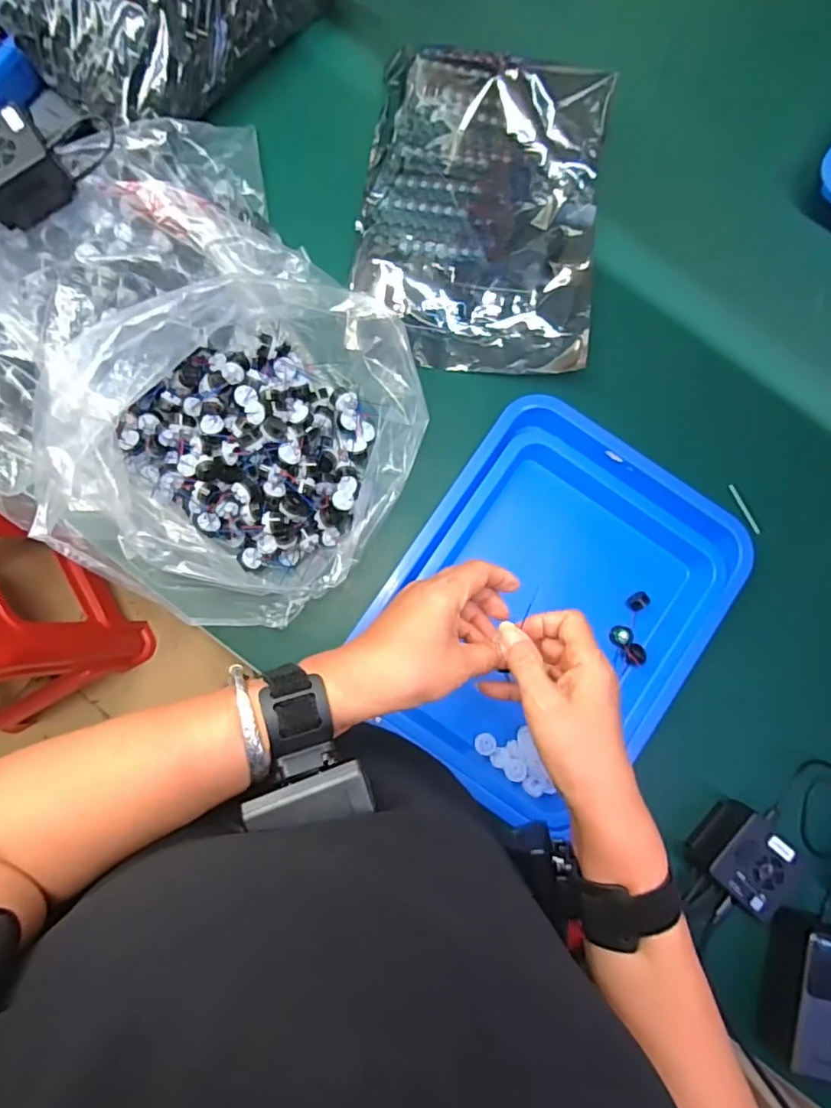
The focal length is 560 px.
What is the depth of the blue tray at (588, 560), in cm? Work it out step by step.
Endpoints: (651, 460), (446, 767)
Real size ≈ 38.7 cm
Size in the image = sqrt((651 - 446)^2 + (767 - 460)^2) = 369 px
Depth = focal length * real size / size in the image = 560 * 38.7 / 369 = 58.7 cm
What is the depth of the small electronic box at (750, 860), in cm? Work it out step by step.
Endpoints: (702, 820), (793, 891)
Real size ≈ 11.3 cm
Size in the image = sqrt((793 - 702)^2 + (891 - 820)^2) = 115 px
Depth = focal length * real size / size in the image = 560 * 11.3 / 115 = 55.0 cm
